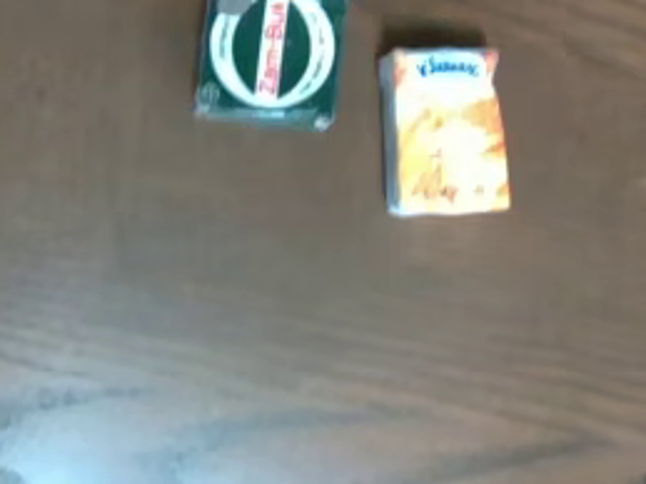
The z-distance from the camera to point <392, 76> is 36.0 centimeters.
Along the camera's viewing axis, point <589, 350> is 40.7 centimeters out.
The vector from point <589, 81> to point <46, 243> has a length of 27.3 centimeters.
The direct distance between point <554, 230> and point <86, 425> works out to 23.9 centimeters.
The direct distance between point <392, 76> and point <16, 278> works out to 19.2 centimeters.
